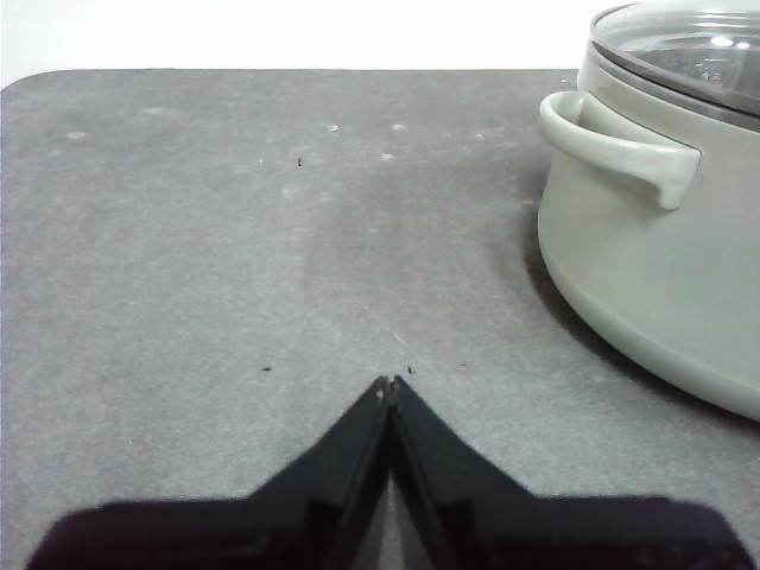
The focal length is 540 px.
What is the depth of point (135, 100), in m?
0.580
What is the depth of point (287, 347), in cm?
28.5
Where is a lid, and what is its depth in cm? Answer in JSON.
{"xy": [697, 46], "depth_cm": 32.8}
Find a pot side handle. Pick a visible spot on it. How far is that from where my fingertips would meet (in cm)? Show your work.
Where the fingertips would meet: pixel (388, 394), depth ≈ 13.3 cm
Pot side handle: pixel (591, 141), depth ≈ 20.5 cm
Forward = object depth − fingertip depth = 20.5 − 13.3 = 7.2 cm
Right of the fingertips ≈ 7.7 cm
Down from the fingertips ≈ -8.1 cm
Distance = √(forward² + right² + down²) = √(7.2² + 7.7² + (-8.1)²) = 13.3 cm
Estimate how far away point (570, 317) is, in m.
0.308
